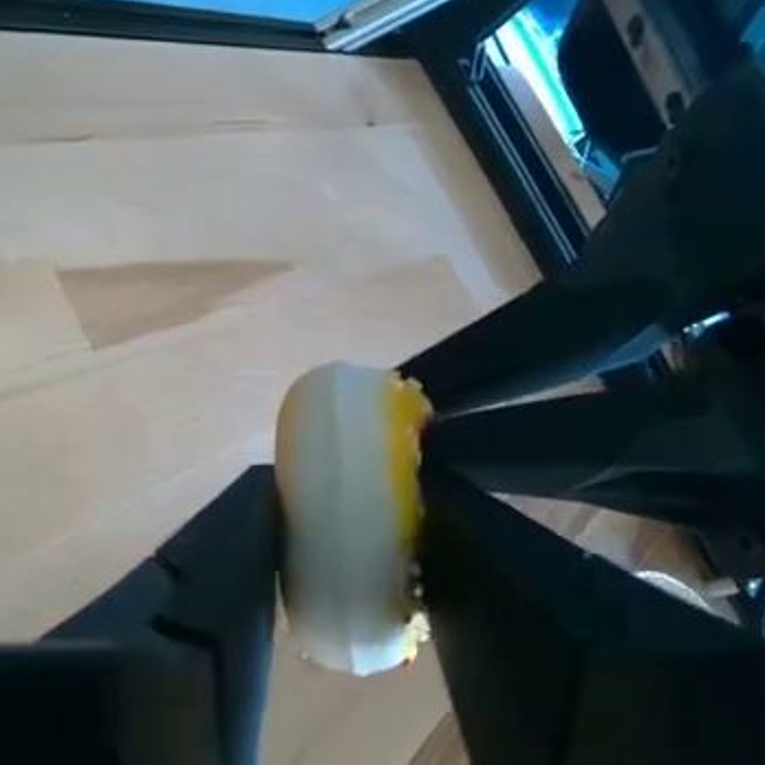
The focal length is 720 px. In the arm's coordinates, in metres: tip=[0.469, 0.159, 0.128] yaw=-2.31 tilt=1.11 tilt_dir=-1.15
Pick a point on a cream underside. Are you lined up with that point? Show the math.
Cream underside: pixel (309, 501)
Going straight down, the gripper lands at: (357, 492)
Error right in the picture ≈ -0.013 m
Error up in the picture ≈ -0.006 m
Picture right, in the arm's axes = (cos(yaw), sin(yaw)) = (cos(-2.31), sin(-2.31)) = (-0.674, -0.739)
Picture up, in the arm's axes = (-sin(yaw), cos(yaw)) = (0.739, -0.674)
Move = error right × picture right + error up × picture up = -0.013 × (-0.674, -0.739) + (-0.006) × (0.739, -0.674) = (0.004, 0.014) m
Target = tip + move = (0.469, 0.159) + (0.004, 0.014) = (0.473, 0.173) m
Distance to move = √(0.004² + 0.014²) = 0.015 m
Lined up (within 0.02 m)? 0.015 < 0.02, so yes
